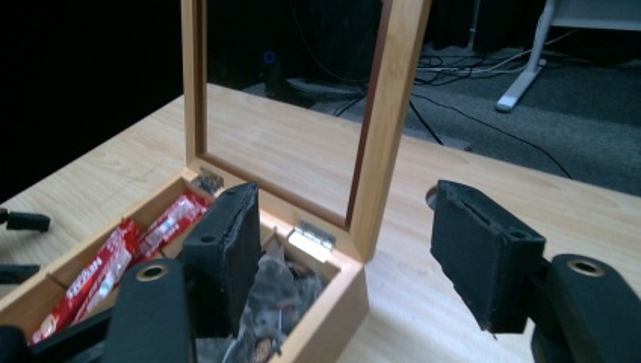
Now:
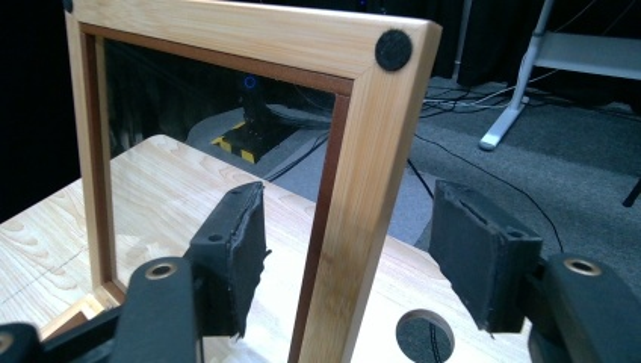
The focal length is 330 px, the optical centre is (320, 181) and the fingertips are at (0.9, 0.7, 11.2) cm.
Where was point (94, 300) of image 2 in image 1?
[188, 170]
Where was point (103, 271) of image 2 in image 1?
[198, 147]
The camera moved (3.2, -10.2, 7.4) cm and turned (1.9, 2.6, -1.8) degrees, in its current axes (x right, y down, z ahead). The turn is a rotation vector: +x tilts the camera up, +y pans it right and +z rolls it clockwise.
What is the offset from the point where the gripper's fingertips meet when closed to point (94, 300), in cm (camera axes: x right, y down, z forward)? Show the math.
Same point in image 1: (188, 170)
Lens distortion: small
Without the rotation = (188, 170) rotated by (-1.9, -2.6, 1.8) degrees = (171, 176)
Disparity in y = 176 - 300 = -124 px
Pixels from centre = 176 - 181 = -5 px
Depth = (focal length * move down - pixels from centre * move ahead) / disparity = (330 * (-10.2) - (-5) * 7.4) / (-124) = (-3366 - (-37)) / (-124) = -3329 / (-124) = 26.8 cm
Right of the camera ~ -18.5 cm
Down from the camera ~ 9.8 cm
Offset = (right, down, depth) - fingertips = (-18.5, 9.8, 26.8) - (0.9, 0.7, 11.2) = (-19.4, 9.1, 15.6) cm
Would closing now pinch that exact spot? no
